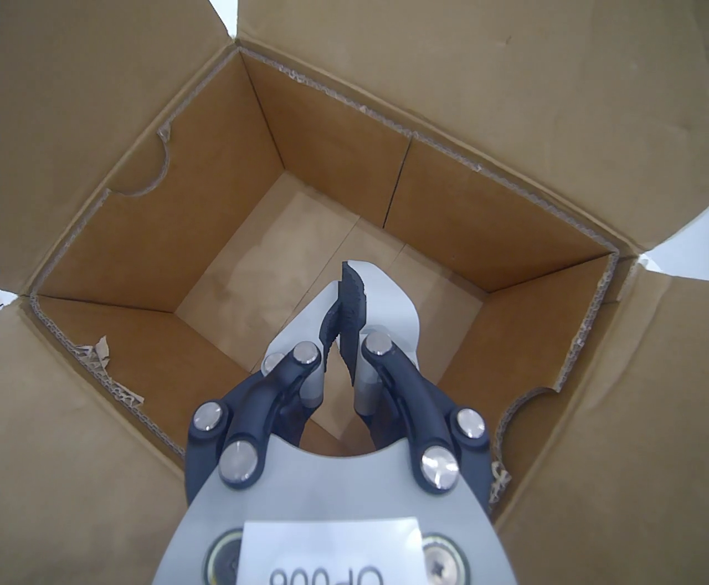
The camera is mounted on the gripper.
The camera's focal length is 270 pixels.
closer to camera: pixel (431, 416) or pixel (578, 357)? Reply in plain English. Between pixel (431, 416) and pixel (578, 357), the one that comes first in depth is pixel (431, 416).
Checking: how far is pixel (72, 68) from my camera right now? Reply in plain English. The picture puts pixel (72, 68) at a depth of 128 mm.
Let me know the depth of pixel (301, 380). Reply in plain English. The camera's distance to pixel (301, 380) comes out to 81 mm.
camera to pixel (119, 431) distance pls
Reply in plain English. The estimated depth of pixel (119, 431) from the camera is 134 mm.
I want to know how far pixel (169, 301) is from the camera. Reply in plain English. In this image, the depth of pixel (169, 301) is roughly 290 mm.
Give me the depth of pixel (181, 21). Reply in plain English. As far as I can tell, pixel (181, 21) is 158 mm from the camera.
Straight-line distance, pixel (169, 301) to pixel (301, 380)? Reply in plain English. In the real scene, pixel (169, 301) and pixel (301, 380) are separated by 273 mm, point to point.
